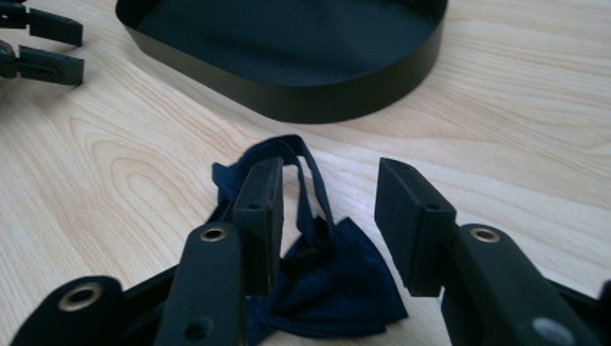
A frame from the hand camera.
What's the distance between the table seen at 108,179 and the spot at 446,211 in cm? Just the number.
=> 19.8
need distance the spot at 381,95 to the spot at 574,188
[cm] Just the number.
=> 9.8
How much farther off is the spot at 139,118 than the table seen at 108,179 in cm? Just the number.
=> 3.0
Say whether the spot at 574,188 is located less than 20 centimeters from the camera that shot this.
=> Yes
